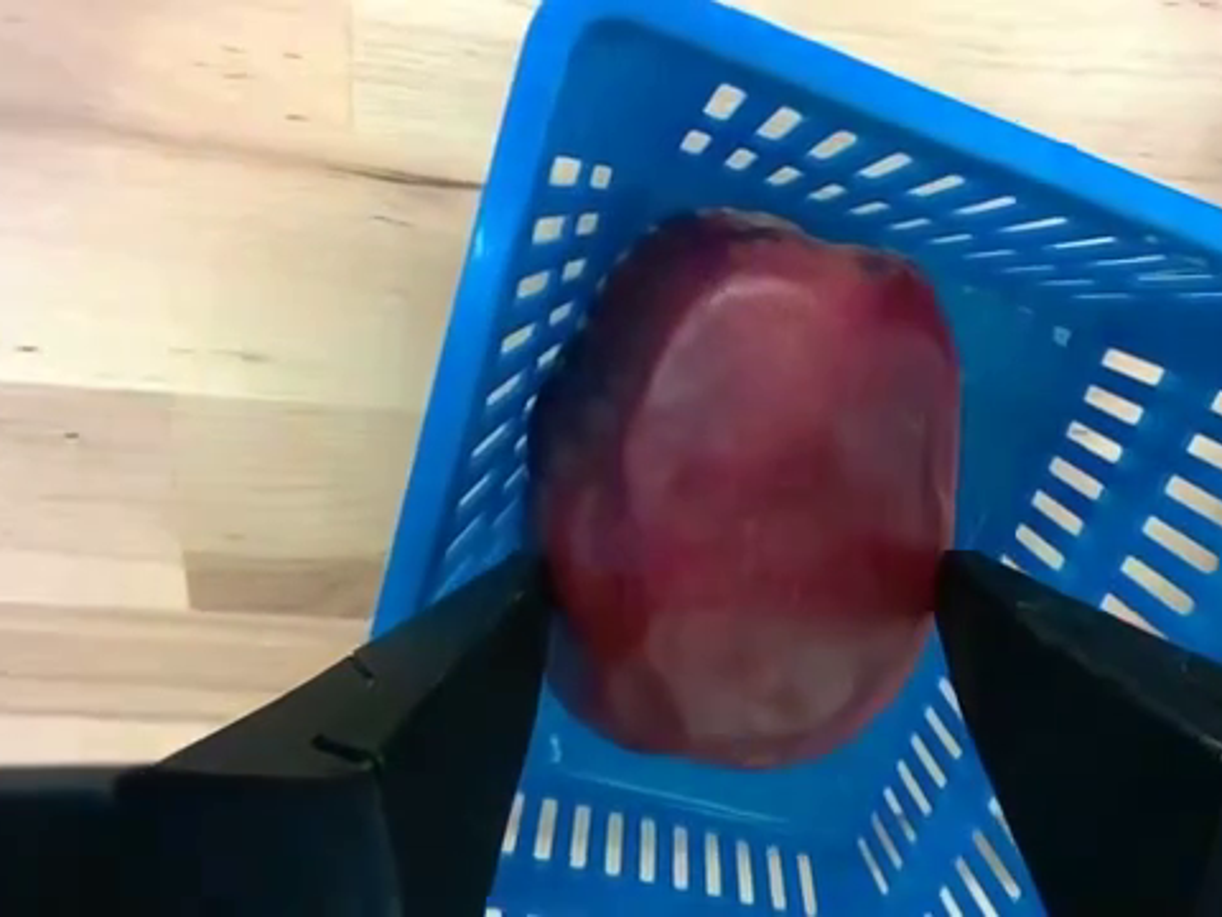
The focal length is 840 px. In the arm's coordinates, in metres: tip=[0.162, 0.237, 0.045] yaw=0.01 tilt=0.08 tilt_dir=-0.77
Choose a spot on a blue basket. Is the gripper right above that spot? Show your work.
Blue basket: at (1174, 436)
Where the gripper would land: (763, 603)
Error right in the picture ~ 0.081 m
Error up in the picture ~ 0.005 m
Picture right, in the arm's axes = (cos(yaw), sin(yaw)) = (cos(0.01), sin(0.01)) = (1.000, 0.010)
Picture up, in the arm's axes = (-sin(yaw), cos(yaw)) = (-0.010, 1.000)
Move = error right * picture right + error up * picture up = 0.081 * (1.000, 0.010) + 0.005 * (-0.010, 1.000) = (0.081, 0.006) m
Goal = tip + move = (0.162, 0.237) + (0.081, 0.006) = (0.243, 0.243) m
Length of the move = sqrt(0.081**2 + 0.006**2) = 0.081 m
Lined up (within 0.02 m)? 0.081 >= 0.02, so no
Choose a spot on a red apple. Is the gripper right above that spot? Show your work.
Red apple: at (752, 485)
Where the gripper would land: (763, 603)
Error right in the picture ~ -0.003 m
Error up in the picture ~ 0.020 m
Picture right, in the arm's axes = (cos(yaw), sin(yaw)) = (cos(0.01), sin(0.01)) = (1.000, 0.010)
Picture up, in the arm's axes = (-sin(yaw), cos(yaw)) = (-0.010, 1.000)
Move = error right * picture right + error up * picture up = -0.003 * (1.000, 0.010) + 0.020 * (-0.010, 1.000) = (-0.003, 0.020) m
Goal = tip + move = (0.162, 0.237) + (-0.003, 0.020) = (0.159, 0.257) m
Length of the move = sqrt((-0.003)**2 + 0.020**2) = 0.02022 m
Lined up (within 0.02 m)? 0.02022 >= 0.02, so no
